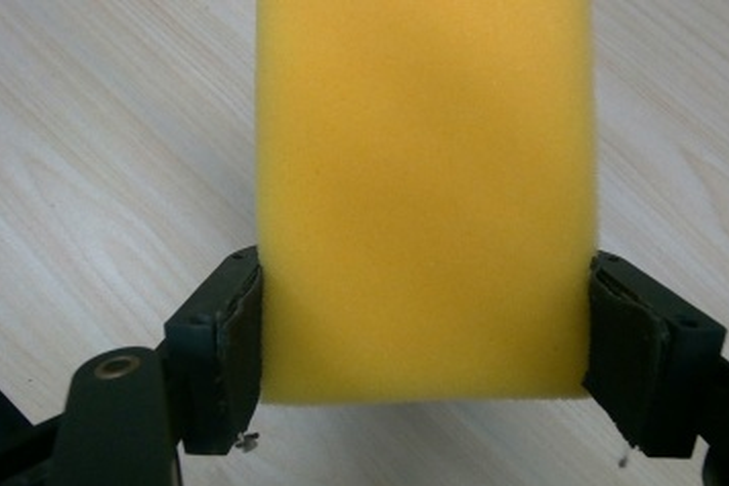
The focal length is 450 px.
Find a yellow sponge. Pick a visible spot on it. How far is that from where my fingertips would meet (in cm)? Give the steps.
Where the fingertips would meet: pixel (417, 271), depth ≈ 11.2 cm
Yellow sponge: pixel (426, 117), depth ≈ 8.8 cm
Forward = object depth − fingertip depth = 8.8 − 11.2 = -2.4 cm
Right of the fingertips ≈ 0.0 cm
Down from the fingertips ≈ -3.2 cm
Total distance = √(forward² + right² + down²) = √((-2.4)² + 0.0² + (-3.2)²) = 4.0 cm
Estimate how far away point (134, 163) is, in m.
0.182
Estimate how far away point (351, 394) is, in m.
0.090
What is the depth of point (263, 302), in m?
0.090
